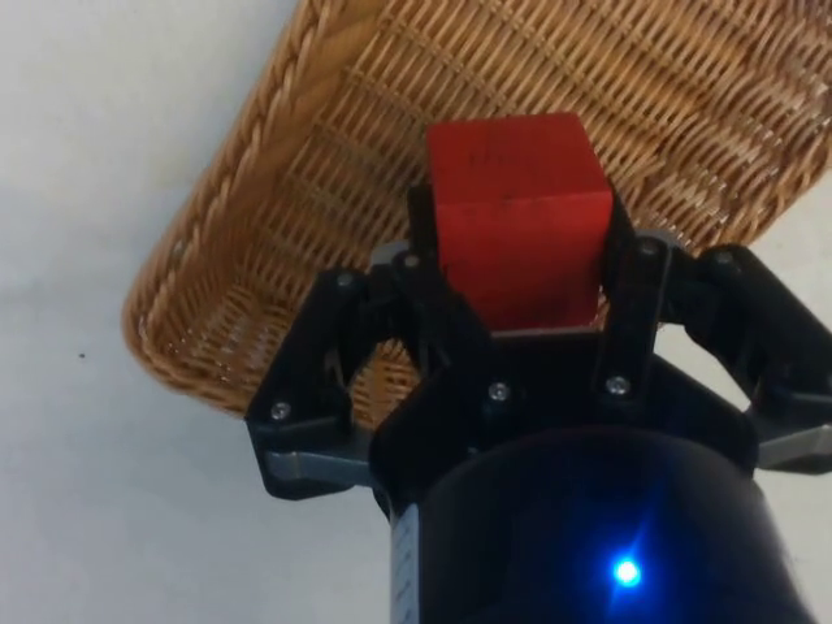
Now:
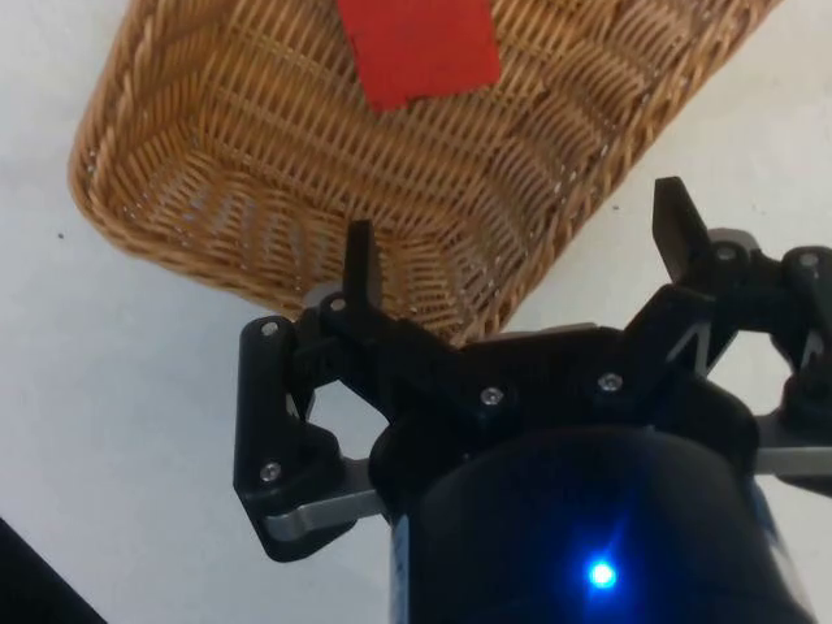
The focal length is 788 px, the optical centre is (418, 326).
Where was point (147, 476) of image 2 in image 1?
[132, 594]
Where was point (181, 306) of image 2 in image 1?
[194, 426]
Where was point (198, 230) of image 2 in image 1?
[237, 364]
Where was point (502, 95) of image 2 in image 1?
hidden
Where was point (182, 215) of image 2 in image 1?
[222, 348]
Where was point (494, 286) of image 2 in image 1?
hidden
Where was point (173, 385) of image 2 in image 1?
[174, 503]
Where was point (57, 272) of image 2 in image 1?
[71, 390]
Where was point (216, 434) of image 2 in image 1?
[211, 553]
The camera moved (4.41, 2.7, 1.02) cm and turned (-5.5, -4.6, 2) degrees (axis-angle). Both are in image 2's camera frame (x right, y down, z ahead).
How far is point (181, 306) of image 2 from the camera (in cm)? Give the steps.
In image 1: (194, 426)
Lens distortion: small
Corrected for the turn = (194, 426) rotated by (5.5, 4.6, -2) degrees = (265, 355)
Disparity in x = 265 - 181 = 84 px
Pixels from centre = 265 - 418 = -153 px
Depth = (focal length * move right - pixels from centre * move ahead) / disparity = (788 * 4.41 - (-153) * 1.02) / 84 = (3475.08 - (-156.06)) / 84 = 3631.14 / 84 = 43.2 cm
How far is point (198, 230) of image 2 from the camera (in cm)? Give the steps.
In image 1: (237, 364)
Lens distortion: small
Corrected for the turn = (237, 364) rotated by (5.5, 4.6, -2) degrees = (303, 293)
Disparity in x = 303 - 198 = 105 px
Pixels from centre = 303 - 418 = -115 px
Depth = (focal length * move right - pixels from centre * move ahead) / disparity = (788 * 4.41 - (-115) * 1.02) / 105 = (3475.08 - (-117.3)) / 105 = 3592.38 / 105 = 34.2 cm
